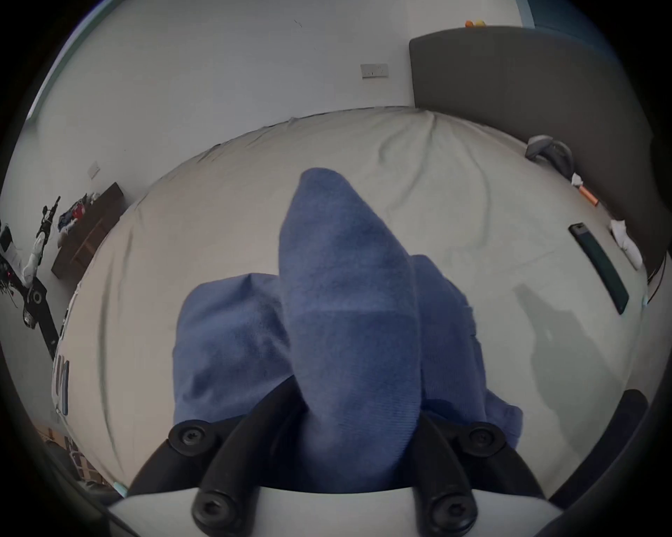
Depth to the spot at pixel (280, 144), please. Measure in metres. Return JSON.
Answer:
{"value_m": 0.552}
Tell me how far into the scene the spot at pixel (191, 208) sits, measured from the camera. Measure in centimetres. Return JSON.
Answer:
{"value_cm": 36.5}
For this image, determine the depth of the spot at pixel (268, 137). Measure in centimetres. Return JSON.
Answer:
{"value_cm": 68.8}
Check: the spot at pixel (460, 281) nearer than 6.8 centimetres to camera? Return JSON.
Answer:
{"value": false}
